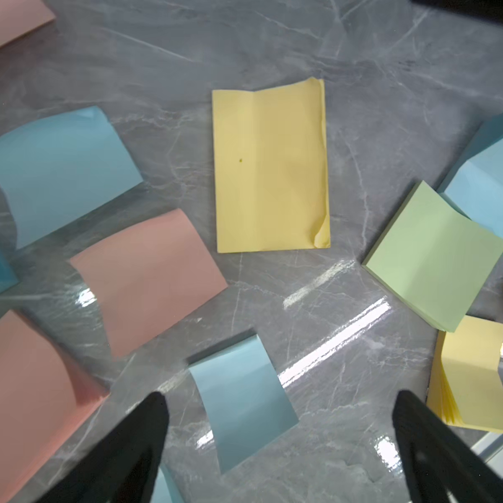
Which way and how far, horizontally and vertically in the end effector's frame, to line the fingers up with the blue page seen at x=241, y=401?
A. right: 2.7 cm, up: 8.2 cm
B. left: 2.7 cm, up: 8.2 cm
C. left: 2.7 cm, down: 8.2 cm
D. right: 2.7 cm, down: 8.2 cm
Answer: C
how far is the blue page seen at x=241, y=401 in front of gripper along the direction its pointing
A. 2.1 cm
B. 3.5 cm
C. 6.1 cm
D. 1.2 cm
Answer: C
